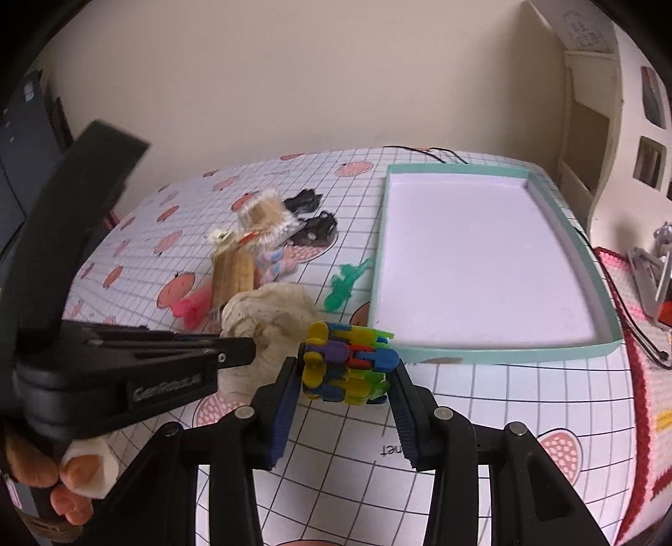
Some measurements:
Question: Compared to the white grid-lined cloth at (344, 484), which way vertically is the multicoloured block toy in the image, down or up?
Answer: up

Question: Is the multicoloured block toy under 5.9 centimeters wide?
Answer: yes

